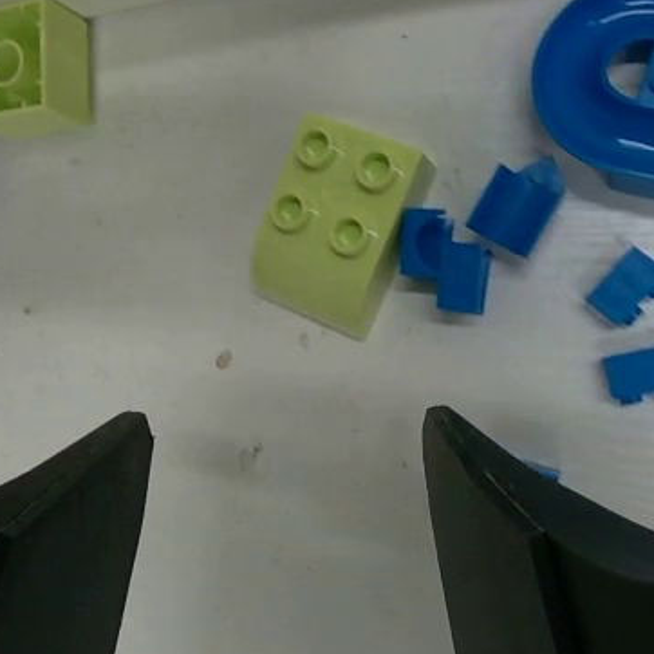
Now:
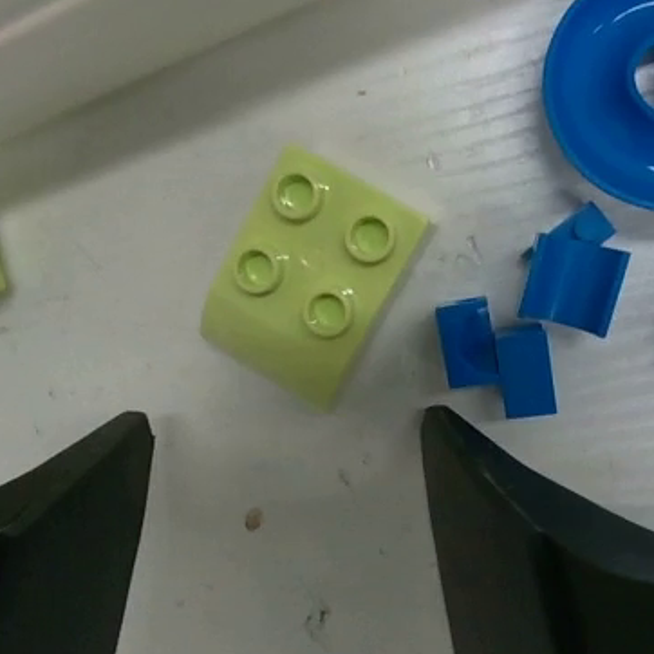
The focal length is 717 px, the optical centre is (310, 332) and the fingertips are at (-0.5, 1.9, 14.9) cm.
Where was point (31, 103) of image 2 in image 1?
out of view
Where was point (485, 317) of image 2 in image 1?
[441, 223]
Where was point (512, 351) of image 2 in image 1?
[455, 256]
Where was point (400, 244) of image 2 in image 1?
[399, 176]
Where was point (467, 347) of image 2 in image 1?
[420, 242]
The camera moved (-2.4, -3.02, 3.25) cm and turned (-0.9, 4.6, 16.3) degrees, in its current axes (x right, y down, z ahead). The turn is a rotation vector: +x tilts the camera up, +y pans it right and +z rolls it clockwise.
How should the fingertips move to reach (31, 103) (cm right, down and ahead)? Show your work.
Same point in image 1: out of view, so can't triangulate
Depth by eye ≈ 14.9 cm
Right of the camera = (x - centre x) × depth / focal length = (31 - 310) × 14.9 / 717 = -5.8 cm
Down from the camera = (y - centre y) × depth / focal length = (103 - 332) × 14.9 / 717 = -4.8 cm
Offset = (right, down, depth) - fingertips = (-5.8, -4.8, 14.9) - (-0.5, 1.9, 14.9) = (-5.3, -6.7, 0.0) cm
Between the fingers? no
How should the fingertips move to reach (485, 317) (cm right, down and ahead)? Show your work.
Same point in image 1: (441, 223)
Lens distortion: small
With the camera's turn undone = (441, 223) rotated by (0.9, -4.6, -16.3) degrees = (346, 189)
Shift in x = 346 - 485 = -139 px
Pixels from centre = 346 - 310 = 36 px
Depth = (focal length × move right - pixels from centre × move ahead) / shift = (717 × (-2.4) - 36 × 3.25) / (-139) = (-1720.8 - 117) / (-139) = -1837.8 / (-139) = 13.2 cm
Right of the camera = (x - centre x) × depth / focal length = (485 - 310) × 13.2 / 717 = 3.2 cm
Down from the camera = (y - centre y) × depth / focal length = (317 - 332) × 13.2 / 717 = -0.3 cm
Offset = (right, down, depth) - fingertips = (3.2, -0.3, 13.2) - (-0.5, 1.9, 14.9) = (3.7, -2.2, -1.7) cm
Between the fingers? no
